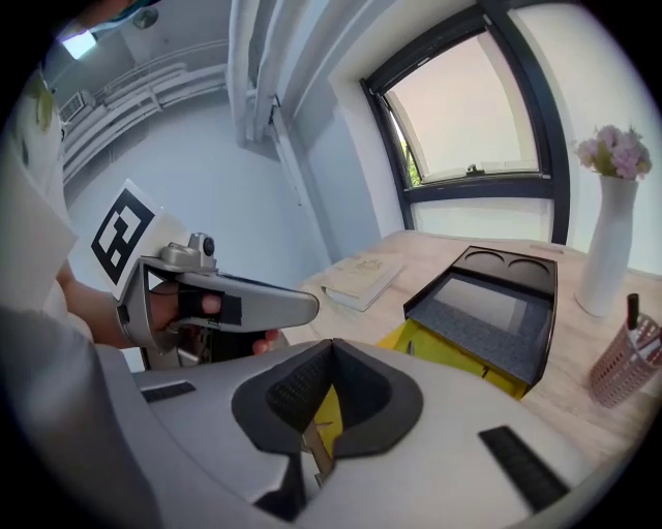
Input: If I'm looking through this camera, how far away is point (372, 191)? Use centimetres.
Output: That's 90.2 cm.
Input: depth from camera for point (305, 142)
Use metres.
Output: Its depth is about 1.246 m.
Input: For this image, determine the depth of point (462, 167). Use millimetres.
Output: Somewhere near 712 mm.
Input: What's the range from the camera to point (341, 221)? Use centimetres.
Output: About 136.0 cm from the camera.
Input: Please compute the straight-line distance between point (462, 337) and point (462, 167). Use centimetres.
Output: That's roughly 110.2 cm.
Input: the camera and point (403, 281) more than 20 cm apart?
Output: yes
